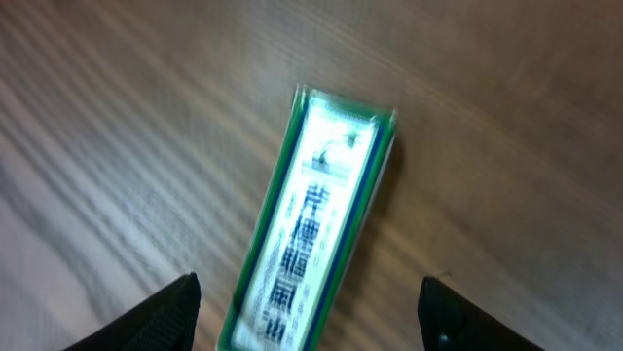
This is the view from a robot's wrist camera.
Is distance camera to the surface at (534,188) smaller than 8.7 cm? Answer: No.
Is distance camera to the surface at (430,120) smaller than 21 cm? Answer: Yes.
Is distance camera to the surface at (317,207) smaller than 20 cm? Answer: Yes.
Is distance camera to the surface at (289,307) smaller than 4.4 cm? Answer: No.
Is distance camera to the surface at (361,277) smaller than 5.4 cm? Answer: No.
